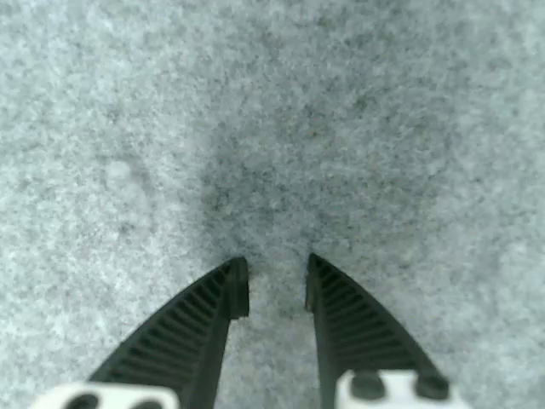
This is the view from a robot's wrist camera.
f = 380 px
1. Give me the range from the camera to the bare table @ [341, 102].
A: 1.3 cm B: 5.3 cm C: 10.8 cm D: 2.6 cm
C
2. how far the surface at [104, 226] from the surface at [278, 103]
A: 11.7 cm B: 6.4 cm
B
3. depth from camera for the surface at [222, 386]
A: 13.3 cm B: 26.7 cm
A
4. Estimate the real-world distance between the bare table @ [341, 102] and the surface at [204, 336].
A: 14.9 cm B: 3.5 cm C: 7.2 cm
C
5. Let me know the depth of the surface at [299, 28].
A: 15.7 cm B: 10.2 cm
B
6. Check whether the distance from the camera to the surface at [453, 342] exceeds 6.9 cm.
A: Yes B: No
A
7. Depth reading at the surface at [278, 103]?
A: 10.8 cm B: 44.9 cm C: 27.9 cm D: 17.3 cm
A
